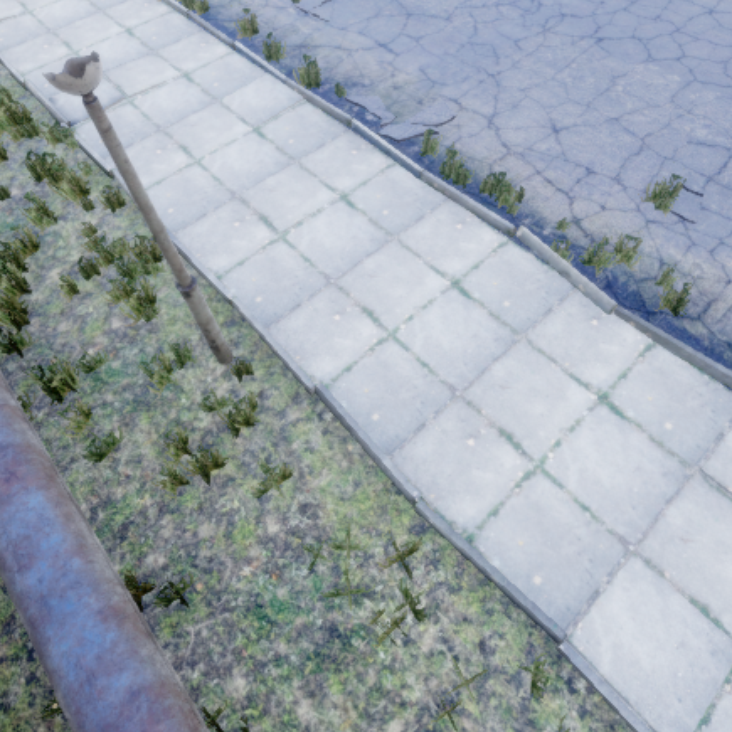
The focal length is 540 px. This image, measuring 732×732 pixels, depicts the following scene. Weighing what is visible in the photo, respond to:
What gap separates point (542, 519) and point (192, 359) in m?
3.79

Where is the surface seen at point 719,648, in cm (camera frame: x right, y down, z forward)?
(273, 216, 434)

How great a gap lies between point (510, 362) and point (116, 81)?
7.69 metres

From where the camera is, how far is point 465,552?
466 centimetres

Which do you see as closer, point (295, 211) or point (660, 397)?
point (660, 397)

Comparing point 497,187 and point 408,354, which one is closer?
point 408,354

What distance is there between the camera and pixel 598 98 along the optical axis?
25.4ft

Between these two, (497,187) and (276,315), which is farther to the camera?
(497,187)

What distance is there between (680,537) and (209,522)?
412cm

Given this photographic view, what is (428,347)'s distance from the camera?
19.0 ft

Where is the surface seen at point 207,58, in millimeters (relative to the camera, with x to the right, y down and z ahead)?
(-2679, -5237, 8710)

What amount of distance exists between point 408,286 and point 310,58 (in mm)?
4375

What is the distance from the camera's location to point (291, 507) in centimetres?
504

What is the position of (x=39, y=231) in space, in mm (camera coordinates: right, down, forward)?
(-4226, -1771, 6888)

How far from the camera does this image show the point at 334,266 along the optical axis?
6382 millimetres

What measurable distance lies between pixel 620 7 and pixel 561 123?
11.8ft

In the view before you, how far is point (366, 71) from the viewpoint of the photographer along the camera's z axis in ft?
27.3

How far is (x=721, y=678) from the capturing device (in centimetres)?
424

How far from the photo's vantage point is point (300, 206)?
6879mm

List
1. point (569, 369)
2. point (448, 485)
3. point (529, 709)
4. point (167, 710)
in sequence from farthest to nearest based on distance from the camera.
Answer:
point (569, 369)
point (448, 485)
point (529, 709)
point (167, 710)

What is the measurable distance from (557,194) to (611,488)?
12.5 ft

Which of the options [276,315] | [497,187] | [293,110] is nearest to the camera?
[276,315]

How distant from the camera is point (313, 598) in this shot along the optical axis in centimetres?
467
